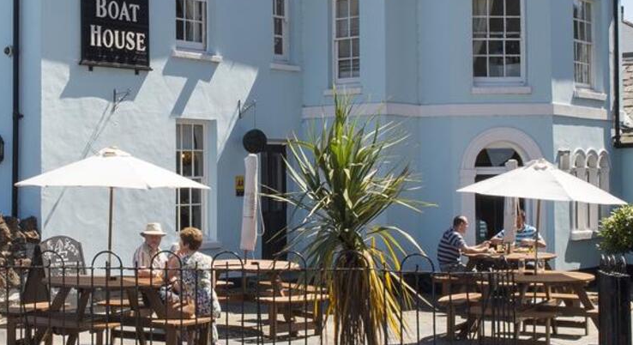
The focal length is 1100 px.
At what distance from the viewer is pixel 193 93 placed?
18595 mm

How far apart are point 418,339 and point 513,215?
7.61m

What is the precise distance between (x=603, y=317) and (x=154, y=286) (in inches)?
176

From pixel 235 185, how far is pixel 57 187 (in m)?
4.07

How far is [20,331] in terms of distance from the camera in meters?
13.8

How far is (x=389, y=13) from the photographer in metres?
19.9

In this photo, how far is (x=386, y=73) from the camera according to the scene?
1973 cm

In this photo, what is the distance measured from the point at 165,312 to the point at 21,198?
609 centimetres

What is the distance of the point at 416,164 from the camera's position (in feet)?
66.8

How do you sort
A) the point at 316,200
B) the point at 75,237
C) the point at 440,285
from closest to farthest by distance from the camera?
the point at 316,200, the point at 75,237, the point at 440,285

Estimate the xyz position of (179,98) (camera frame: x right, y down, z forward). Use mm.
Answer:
(-2305, -1248, 18348)

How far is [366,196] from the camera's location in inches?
423

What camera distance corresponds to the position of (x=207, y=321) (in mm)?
11440

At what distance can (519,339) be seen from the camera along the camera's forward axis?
1385 centimetres

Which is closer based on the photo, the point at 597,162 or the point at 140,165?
the point at 140,165

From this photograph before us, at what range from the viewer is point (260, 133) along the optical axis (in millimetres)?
19443

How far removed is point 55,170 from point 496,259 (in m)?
6.12

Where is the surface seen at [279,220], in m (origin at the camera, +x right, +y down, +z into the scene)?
(-0.70, 0.88, 20.54)

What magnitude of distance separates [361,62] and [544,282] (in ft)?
25.7

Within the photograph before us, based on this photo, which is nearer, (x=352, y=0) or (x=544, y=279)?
(x=544, y=279)

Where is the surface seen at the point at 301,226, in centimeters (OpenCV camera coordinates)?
(-15, 52, 1058)

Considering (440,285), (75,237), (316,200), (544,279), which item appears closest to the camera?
(316,200)

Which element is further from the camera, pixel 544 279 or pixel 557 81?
pixel 557 81
